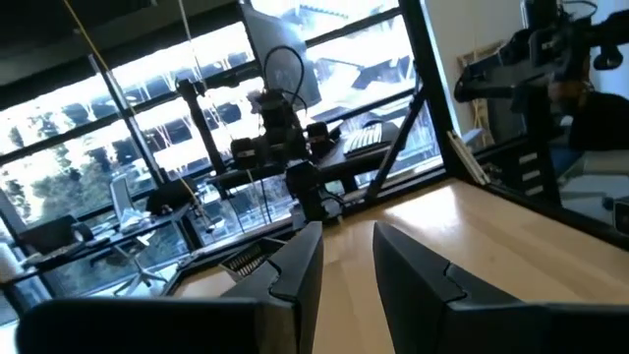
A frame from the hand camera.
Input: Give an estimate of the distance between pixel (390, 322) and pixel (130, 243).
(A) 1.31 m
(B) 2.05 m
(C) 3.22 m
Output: C
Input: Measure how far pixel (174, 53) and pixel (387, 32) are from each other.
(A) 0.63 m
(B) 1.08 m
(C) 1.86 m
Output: C
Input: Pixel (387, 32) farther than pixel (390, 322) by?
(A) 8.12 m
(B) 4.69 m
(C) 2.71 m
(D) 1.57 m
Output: C
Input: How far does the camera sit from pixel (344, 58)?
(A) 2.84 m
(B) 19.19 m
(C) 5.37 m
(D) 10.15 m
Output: A
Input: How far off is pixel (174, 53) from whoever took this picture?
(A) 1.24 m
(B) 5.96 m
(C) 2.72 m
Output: C
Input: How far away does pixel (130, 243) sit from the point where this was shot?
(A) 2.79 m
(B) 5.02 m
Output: A
